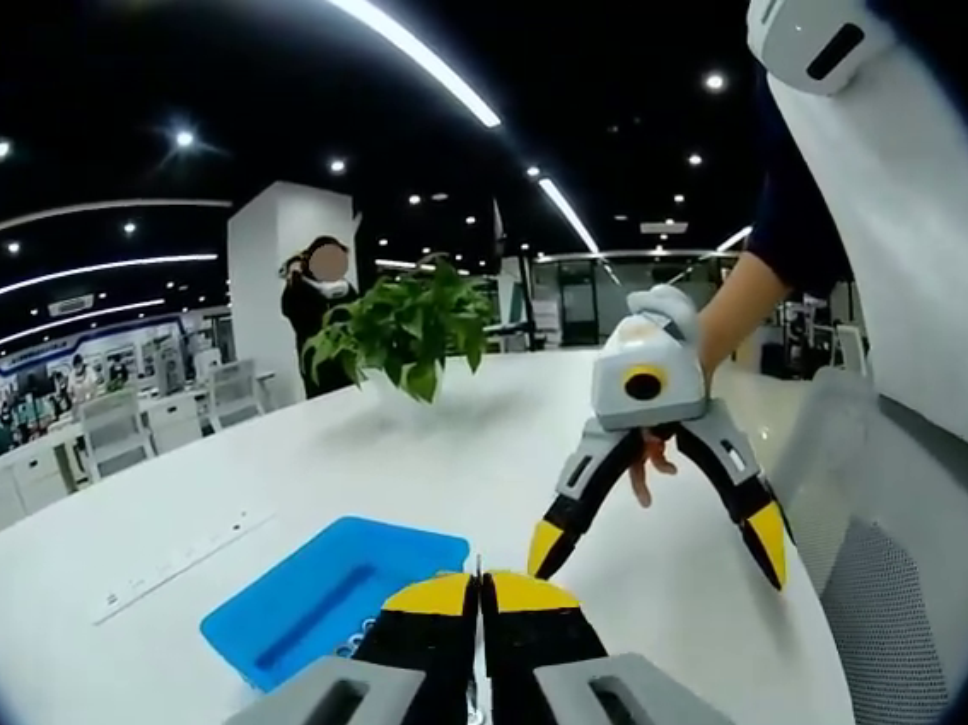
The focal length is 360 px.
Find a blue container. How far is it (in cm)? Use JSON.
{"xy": [308, 604], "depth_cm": 22.8}
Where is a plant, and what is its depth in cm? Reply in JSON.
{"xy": [414, 319], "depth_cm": 59.7}
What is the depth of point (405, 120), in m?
2.400
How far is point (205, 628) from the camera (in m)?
0.144
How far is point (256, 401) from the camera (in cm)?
249.7
